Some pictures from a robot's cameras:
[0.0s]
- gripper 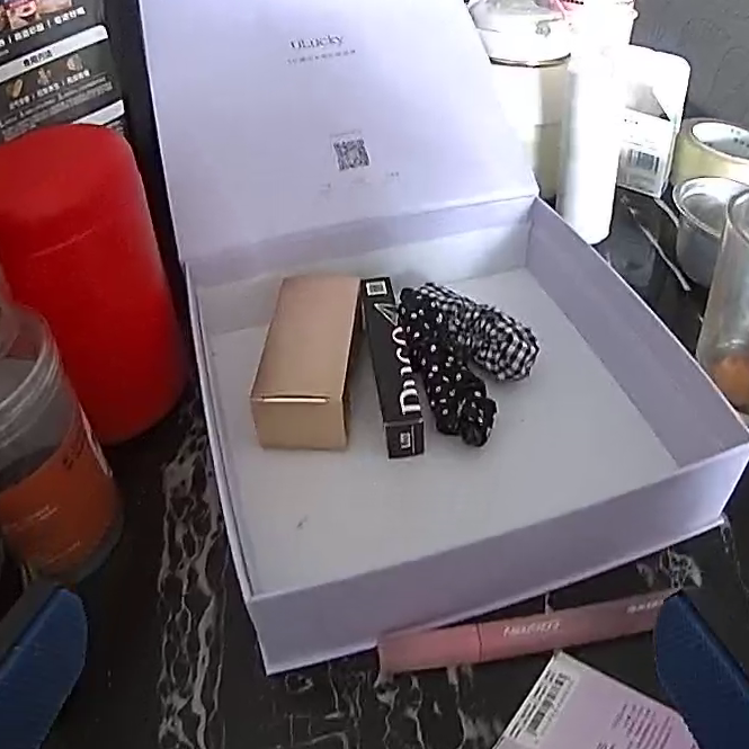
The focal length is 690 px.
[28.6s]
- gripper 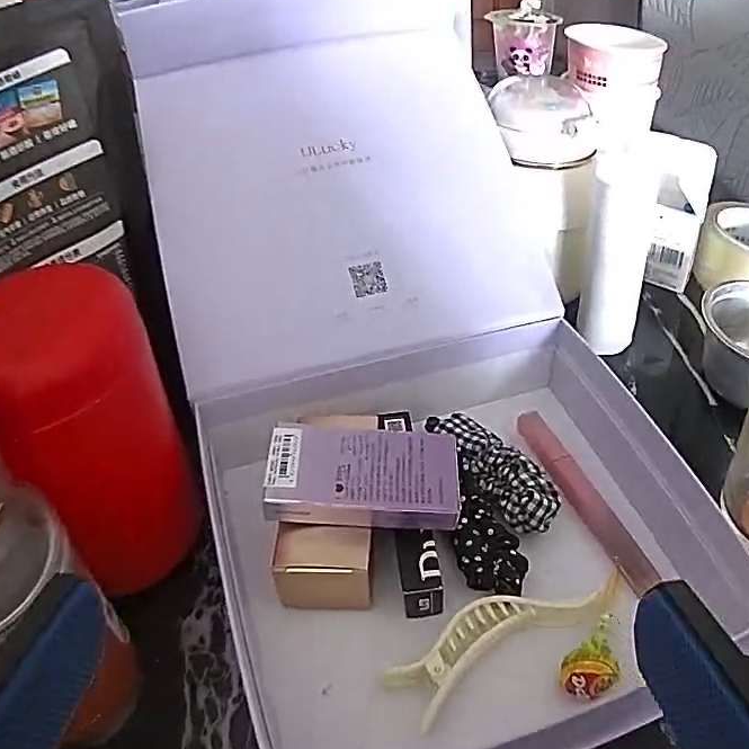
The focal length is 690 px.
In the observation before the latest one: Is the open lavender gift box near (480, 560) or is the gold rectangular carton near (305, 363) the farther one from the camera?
The gold rectangular carton
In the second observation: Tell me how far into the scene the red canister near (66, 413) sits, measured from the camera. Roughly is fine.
26 centimetres
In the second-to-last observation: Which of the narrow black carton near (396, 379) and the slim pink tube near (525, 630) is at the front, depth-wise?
The slim pink tube
